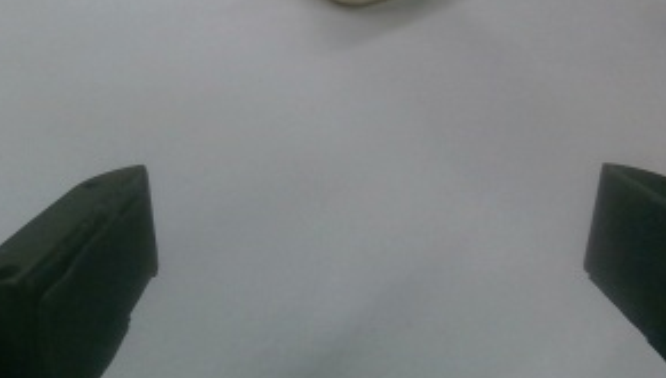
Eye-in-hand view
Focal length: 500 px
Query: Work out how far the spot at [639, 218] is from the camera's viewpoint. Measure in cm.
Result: 8.4 centimeters
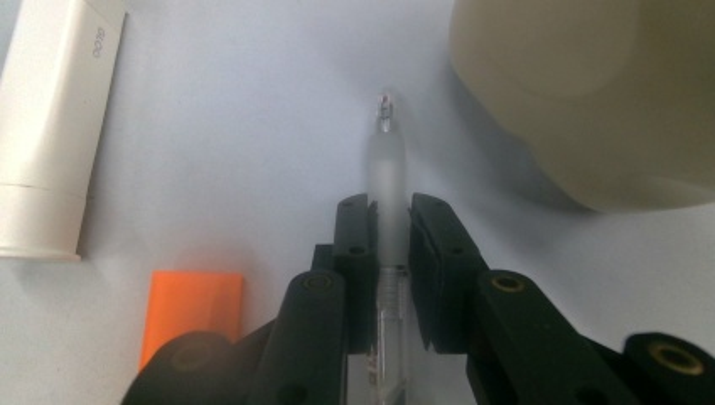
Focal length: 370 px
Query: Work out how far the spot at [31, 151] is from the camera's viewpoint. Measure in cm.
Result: 9.7 centimeters
